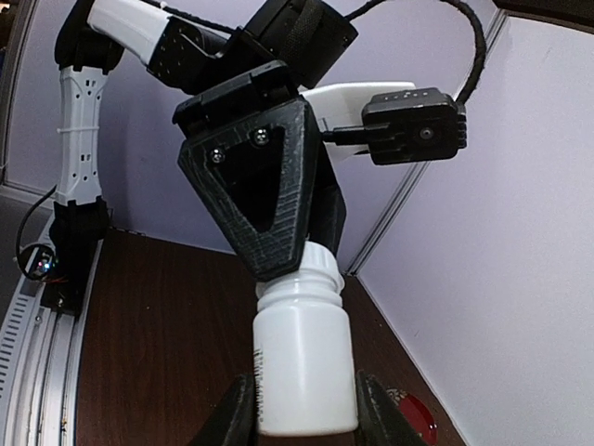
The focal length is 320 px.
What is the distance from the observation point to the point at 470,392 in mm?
570

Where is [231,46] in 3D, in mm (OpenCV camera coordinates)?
(-53, -131, 209)

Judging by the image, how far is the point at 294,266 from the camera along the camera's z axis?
3.82 inches

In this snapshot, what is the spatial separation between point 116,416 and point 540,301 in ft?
2.498

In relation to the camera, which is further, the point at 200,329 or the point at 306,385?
the point at 200,329

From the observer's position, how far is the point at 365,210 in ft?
2.954

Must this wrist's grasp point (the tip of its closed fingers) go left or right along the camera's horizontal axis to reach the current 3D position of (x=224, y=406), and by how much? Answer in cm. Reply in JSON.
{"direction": "left", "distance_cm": 2.2}

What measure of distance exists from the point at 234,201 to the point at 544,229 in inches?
26.96

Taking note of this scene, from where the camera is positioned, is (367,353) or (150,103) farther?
(367,353)

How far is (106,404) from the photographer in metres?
0.303

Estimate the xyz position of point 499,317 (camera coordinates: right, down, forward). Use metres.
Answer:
(0.435, 0.211, 0.575)

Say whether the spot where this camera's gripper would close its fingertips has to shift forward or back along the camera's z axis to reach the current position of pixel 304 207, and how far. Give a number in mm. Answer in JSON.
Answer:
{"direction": "forward", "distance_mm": 17}

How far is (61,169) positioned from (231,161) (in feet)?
1.268

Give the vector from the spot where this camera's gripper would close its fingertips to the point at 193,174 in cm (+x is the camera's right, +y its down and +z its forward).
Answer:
(-4.8, -7.4, 3.6)

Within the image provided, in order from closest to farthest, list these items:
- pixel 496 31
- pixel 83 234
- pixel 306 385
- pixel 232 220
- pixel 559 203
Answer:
1. pixel 306 385
2. pixel 232 220
3. pixel 83 234
4. pixel 559 203
5. pixel 496 31

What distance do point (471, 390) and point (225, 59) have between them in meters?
0.760

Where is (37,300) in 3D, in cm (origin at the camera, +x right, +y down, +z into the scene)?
(-40.4, 12.2, 35.3)

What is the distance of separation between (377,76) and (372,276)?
572 millimetres

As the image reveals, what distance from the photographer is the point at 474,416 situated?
1.763ft

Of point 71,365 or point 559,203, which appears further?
point 559,203

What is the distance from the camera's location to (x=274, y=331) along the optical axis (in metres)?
0.087

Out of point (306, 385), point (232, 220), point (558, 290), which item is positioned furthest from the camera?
point (558, 290)

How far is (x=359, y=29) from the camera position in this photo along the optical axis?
595 mm

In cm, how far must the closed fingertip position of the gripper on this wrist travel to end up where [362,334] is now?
66.9

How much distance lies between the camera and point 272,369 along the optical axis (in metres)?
0.081

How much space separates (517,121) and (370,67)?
0.392 meters

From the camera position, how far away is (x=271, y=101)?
5.79 inches
